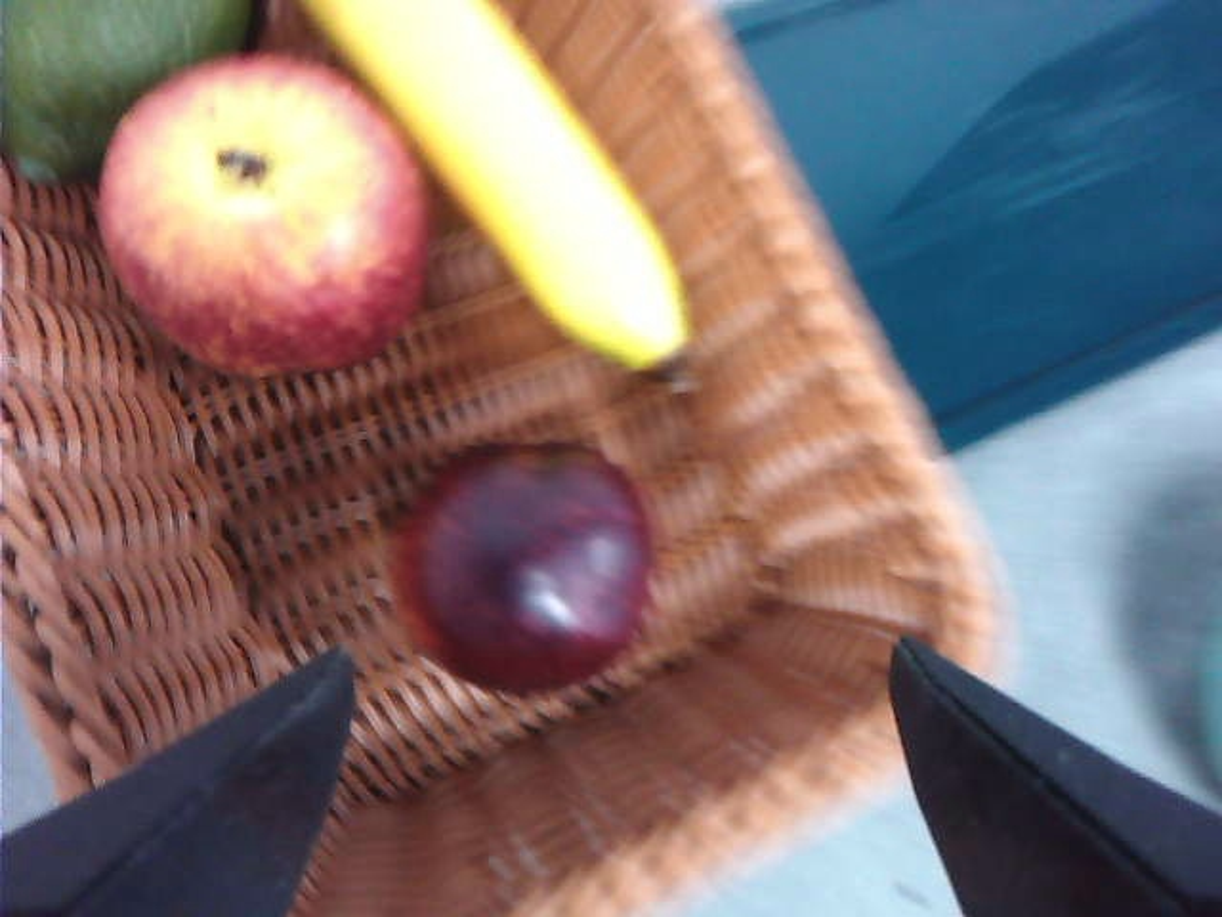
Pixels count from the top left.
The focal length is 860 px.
Q1. Tell me the distance from the camera to the wicker basket at (802,480). Roughly is fine.
A1. Seen from the camera, the wicker basket at (802,480) lies at a depth of 0.23 meters.

Q2. what is distance between the wicker basket at (802,480) and the banana at (506,172)
Roughly is fine.
A2. The distance separating the wicker basket at (802,480) and the banana at (506,172) is roughly 0.11 meters.

Q3. How wide does the plum at (526,562) measure? Roughly is fine.
A3. To grasp the plum at (526,562), the gripper must open about 0.06 meters.

